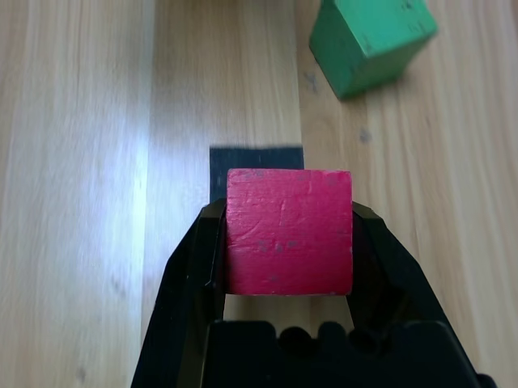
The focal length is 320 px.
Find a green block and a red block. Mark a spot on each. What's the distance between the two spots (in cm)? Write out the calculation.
Green block: at (364, 40), depth ≈ 14.7 cm
Red block: at (290, 216), depth ≈ 10.6 cm
Offset in the image plane ≈ 8.8 cm
Depth offset = 14.7 − 10.6 = 4.1 cm
Straight-line distance = √(offset in the image plane² + depth offset²) = √(8.8² + 4.1²) = 9.7 cm
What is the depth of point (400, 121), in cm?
18.2
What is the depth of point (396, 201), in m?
0.172
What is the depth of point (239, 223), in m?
0.105
